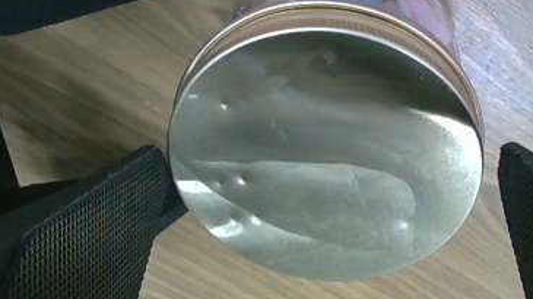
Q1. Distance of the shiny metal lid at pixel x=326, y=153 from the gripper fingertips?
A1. 0.2 inches

